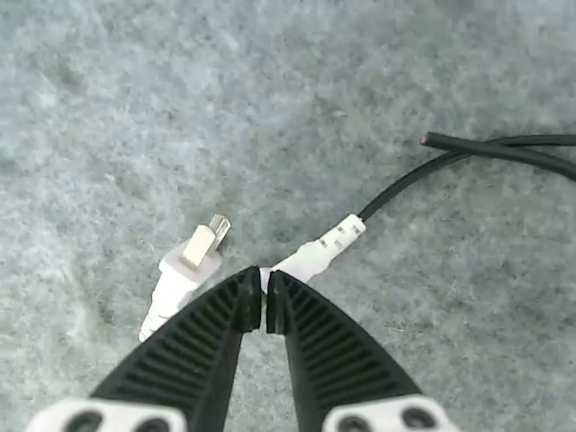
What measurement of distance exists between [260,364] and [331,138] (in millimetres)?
88

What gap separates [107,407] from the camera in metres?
0.074

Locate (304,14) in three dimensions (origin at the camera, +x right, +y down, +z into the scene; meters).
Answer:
(0.007, -0.062, 0.130)

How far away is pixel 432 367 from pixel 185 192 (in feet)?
0.358

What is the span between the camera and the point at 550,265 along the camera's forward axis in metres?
0.140

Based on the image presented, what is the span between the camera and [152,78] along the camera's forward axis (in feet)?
0.451

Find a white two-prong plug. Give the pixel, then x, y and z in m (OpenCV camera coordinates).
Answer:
(185, 262), at (-0.032, 0.017, 0.135)

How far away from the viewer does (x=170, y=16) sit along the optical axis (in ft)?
0.438

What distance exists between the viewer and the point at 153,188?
0.144 metres

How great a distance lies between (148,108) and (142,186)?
0.088 ft

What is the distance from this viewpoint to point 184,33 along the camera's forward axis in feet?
0.440

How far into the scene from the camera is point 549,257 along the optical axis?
139 millimetres

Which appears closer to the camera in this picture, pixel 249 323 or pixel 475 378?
pixel 249 323

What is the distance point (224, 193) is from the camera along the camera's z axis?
0.142 m

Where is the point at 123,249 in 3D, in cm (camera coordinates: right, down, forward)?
(-5.8, 1.4, 14.9)

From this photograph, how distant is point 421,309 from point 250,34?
11.0cm

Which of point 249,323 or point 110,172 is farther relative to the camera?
point 110,172

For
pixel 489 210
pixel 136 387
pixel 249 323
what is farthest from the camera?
pixel 489 210
